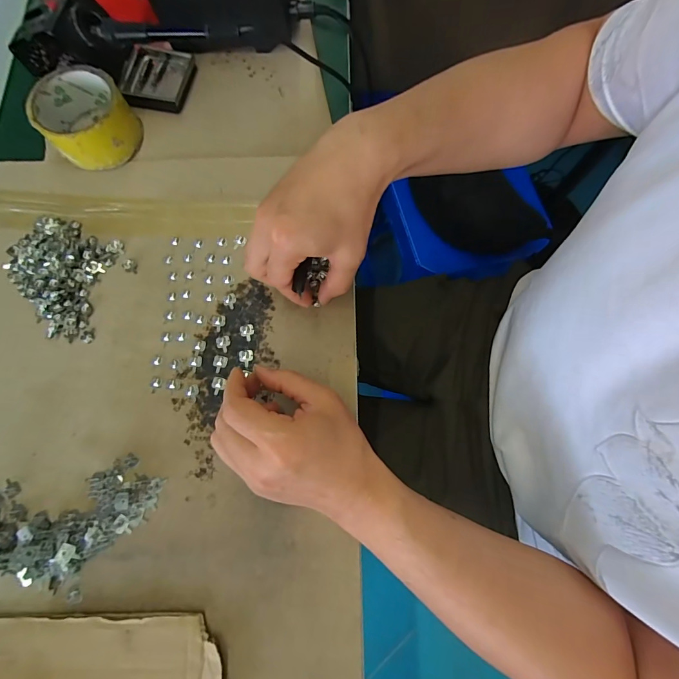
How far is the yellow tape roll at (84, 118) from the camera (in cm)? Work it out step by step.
Edge pixels: (44, 76), (131, 160)
Real size ≈ 12.4 cm
Size in pixels = √((131 − 44)² + (160 − 76)²) = 121 px
Focal length ≈ 360 px
Depth = focal length × real size ÷ size in pixels = 360 × 12.4 ÷ 121 = 36.9 cm
